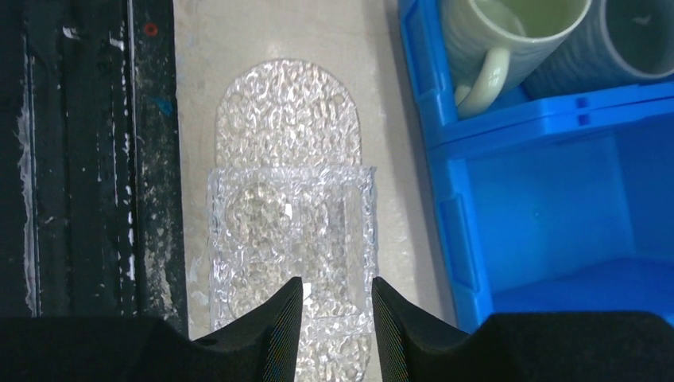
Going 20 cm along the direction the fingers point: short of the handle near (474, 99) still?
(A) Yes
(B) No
B
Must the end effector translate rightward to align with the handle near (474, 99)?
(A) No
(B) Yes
B
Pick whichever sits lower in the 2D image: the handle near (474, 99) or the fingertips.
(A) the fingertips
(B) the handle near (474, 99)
A
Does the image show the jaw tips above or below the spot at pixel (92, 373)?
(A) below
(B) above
B
